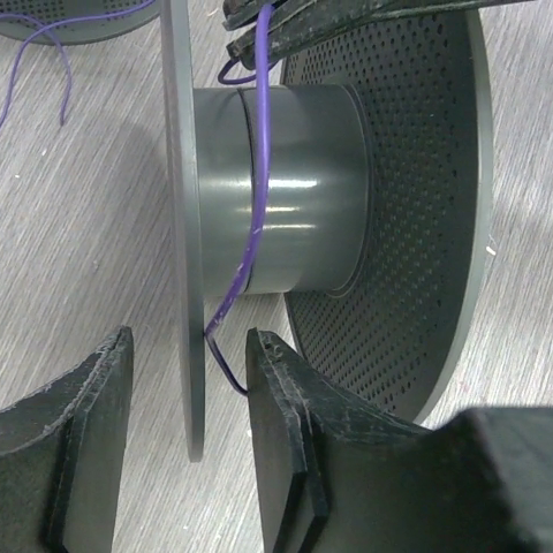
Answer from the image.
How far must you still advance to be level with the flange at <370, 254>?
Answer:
Something like 3.4cm.
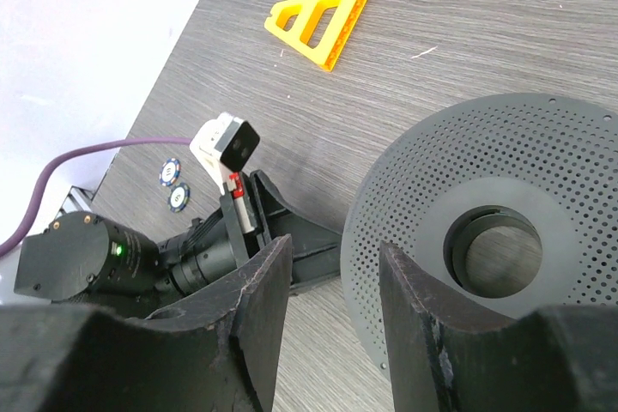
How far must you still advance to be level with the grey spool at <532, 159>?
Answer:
Something like 7.6cm.
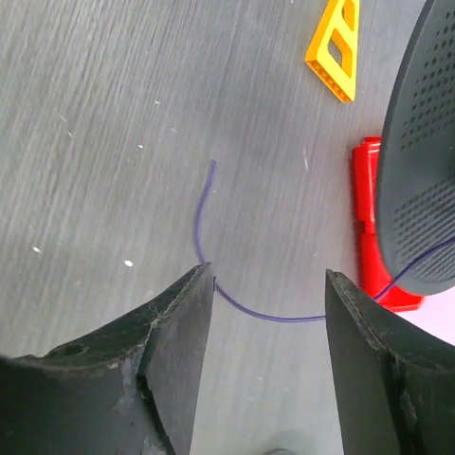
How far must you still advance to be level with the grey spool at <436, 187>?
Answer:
Something like 4.7cm.
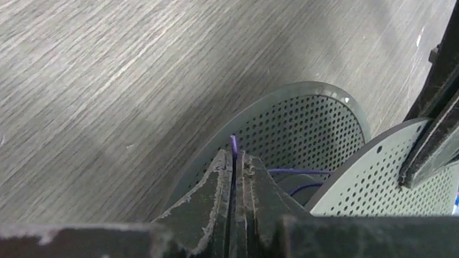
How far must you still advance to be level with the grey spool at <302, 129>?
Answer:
Something like 5.9cm.
